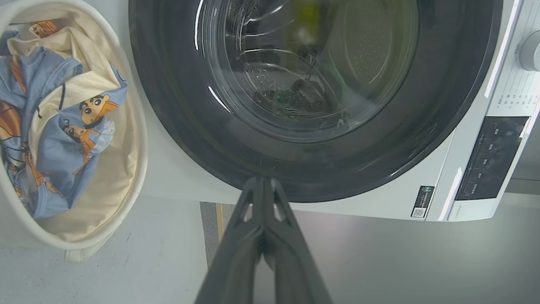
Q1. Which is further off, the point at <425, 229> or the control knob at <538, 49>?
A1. point at <425, 229>

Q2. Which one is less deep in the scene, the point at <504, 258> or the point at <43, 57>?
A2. point at <43, 57>

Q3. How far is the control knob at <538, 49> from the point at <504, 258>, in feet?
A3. 5.0

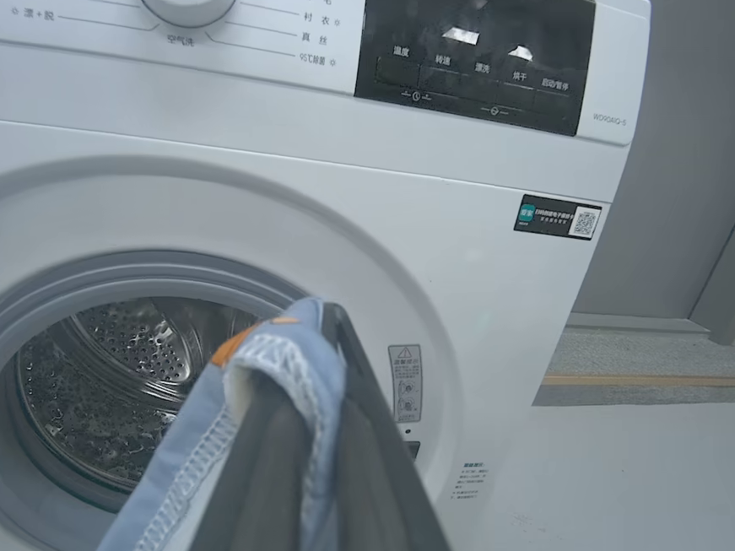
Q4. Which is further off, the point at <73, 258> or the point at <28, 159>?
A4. point at <73, 258>

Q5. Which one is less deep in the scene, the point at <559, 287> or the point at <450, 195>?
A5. point at <450, 195>

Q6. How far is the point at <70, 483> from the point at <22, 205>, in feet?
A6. 1.0

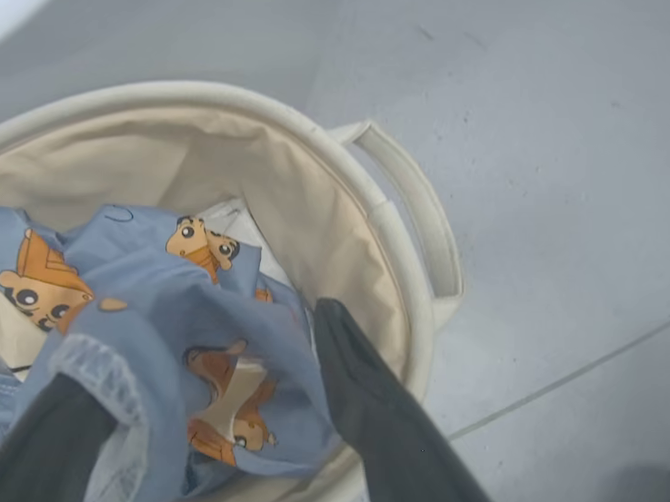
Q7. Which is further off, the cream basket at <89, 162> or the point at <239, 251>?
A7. point at <239, 251>

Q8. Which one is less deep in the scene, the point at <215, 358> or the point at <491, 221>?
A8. point at <215, 358>

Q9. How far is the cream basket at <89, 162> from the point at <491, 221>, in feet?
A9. 1.3

